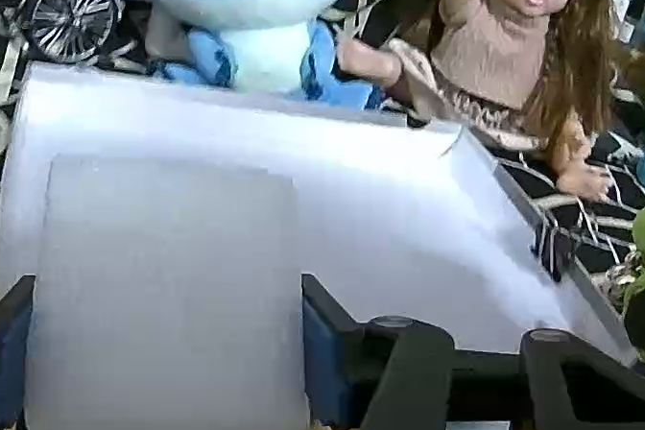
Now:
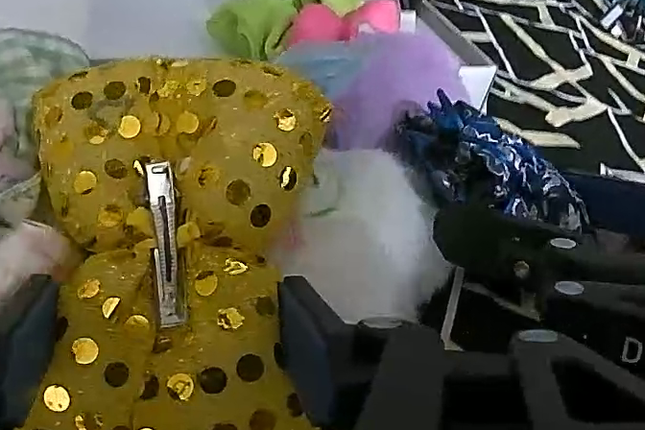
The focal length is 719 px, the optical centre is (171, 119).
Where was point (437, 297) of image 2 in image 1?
out of view
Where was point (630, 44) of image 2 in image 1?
out of view
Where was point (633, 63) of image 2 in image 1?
out of view
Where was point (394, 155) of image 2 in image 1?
out of view
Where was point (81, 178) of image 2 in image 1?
out of view
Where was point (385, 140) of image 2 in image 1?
out of view
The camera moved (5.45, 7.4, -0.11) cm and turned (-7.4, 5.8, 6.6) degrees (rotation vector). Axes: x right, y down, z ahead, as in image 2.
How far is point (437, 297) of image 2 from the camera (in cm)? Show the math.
In image 1: out of view, so can't triangulate
Estimated depth ≈ 23.5 cm
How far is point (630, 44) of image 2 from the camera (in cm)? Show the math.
In image 1: out of view, so can't triangulate
Estimated depth ≈ 51.0 cm
